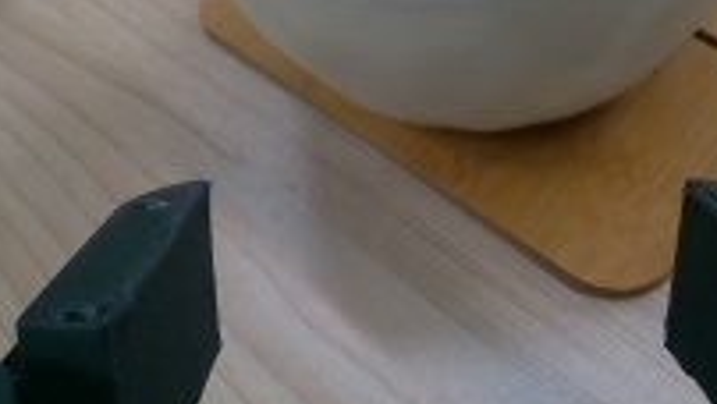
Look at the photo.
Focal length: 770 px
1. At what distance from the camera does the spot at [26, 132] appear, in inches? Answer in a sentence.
Measured from the camera, the spot at [26, 132] is 7.9 inches away.
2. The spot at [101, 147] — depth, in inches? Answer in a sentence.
Looking through the camera, the spot at [101, 147] is about 7.6 inches away.
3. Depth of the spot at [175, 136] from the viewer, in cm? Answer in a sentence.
The spot at [175, 136] appears at a camera distance of 19.0 centimeters.
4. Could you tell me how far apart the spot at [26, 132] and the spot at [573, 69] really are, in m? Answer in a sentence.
The vector from the spot at [26, 132] to the spot at [573, 69] has a length of 0.142 meters.
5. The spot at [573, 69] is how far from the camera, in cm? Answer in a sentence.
In this image, the depth of the spot at [573, 69] is roughly 12.4 centimeters.
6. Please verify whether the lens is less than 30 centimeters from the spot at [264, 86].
yes
